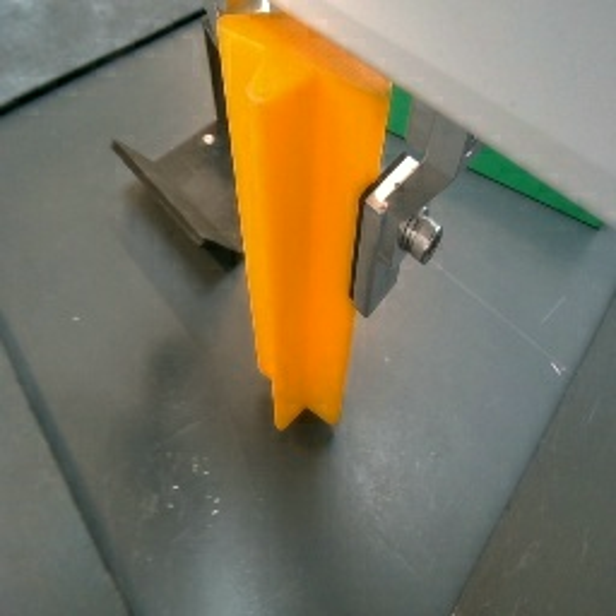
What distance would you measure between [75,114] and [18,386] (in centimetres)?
24.8

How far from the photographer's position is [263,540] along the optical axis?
193 millimetres

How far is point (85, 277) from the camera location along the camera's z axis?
0.277m

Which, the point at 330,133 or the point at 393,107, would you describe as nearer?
the point at 330,133

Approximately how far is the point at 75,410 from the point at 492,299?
0.918ft

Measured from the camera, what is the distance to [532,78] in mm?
61

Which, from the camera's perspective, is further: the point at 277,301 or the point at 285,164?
the point at 277,301

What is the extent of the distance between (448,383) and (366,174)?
155mm

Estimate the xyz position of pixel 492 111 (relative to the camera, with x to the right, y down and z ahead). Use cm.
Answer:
(3.4, -2.6, 6.7)

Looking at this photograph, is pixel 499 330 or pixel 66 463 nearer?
pixel 66 463

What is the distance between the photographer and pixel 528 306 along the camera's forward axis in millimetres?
260

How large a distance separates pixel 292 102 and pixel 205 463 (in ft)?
0.535

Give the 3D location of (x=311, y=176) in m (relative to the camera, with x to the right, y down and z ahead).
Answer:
(0.003, -0.031, 0.120)

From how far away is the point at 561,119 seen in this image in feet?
0.198

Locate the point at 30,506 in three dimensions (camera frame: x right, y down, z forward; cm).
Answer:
(-13.0, 7.2, 17.9)

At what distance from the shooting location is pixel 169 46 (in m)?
0.441

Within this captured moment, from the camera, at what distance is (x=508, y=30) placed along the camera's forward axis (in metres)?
0.061

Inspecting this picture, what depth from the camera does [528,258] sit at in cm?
28.0

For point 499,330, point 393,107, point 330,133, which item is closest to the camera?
point 330,133

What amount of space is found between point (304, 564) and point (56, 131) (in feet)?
1.234

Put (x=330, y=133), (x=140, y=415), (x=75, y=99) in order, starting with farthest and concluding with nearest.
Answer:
(x=75, y=99) > (x=140, y=415) > (x=330, y=133)

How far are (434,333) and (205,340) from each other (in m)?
0.153

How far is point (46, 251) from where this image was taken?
290 mm
